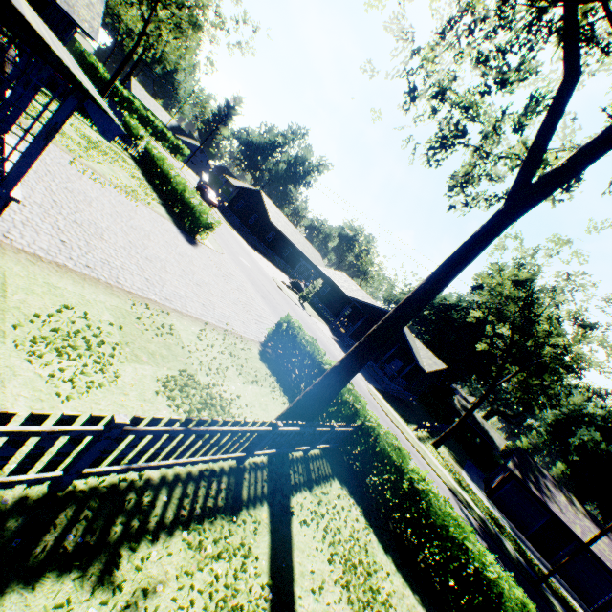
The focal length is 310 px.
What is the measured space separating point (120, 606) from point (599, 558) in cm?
3610

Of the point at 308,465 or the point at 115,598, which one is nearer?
the point at 115,598

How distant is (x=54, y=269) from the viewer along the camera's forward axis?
6977mm

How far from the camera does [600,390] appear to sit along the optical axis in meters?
57.6

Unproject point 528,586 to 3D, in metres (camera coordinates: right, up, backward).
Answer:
(11.75, -14.83, -16.17)

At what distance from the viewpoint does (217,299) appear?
14.0 meters

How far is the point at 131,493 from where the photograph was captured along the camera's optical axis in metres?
4.42

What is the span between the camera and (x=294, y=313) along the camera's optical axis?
2670cm

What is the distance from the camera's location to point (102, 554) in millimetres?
3631

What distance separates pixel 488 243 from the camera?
7.39 meters

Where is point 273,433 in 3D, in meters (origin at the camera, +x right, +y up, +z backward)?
(-0.68, -2.73, -6.54)

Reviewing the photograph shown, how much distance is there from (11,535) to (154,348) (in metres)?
4.59

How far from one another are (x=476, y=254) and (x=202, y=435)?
720cm

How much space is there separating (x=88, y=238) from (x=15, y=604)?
29.3 ft

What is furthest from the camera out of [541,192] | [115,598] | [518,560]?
[518,560]

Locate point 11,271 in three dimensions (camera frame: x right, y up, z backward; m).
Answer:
(-5.74, 0.68, -5.98)

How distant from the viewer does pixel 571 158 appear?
661cm

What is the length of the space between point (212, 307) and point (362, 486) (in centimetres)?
864

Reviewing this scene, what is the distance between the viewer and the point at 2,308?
517 centimetres

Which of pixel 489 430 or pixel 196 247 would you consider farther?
pixel 489 430

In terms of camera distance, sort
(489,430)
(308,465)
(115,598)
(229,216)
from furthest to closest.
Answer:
(489,430), (229,216), (308,465), (115,598)

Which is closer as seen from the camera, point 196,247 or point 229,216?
point 196,247

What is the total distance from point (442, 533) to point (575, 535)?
1113 inches
